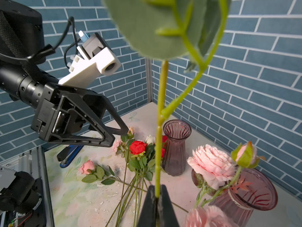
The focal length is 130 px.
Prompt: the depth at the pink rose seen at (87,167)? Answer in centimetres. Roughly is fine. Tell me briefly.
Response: The camera is 53 cm from the pink rose seen at (87,167).

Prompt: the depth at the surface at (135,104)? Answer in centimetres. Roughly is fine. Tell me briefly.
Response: The camera is 99 cm from the surface at (135,104).

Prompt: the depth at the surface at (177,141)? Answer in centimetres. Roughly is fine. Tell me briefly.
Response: The camera is 41 cm from the surface at (177,141).

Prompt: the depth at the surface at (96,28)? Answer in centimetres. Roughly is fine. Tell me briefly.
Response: The camera is 64 cm from the surface at (96,28).

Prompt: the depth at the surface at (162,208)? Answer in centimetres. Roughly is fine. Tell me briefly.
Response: The camera is 7 cm from the surface at (162,208).

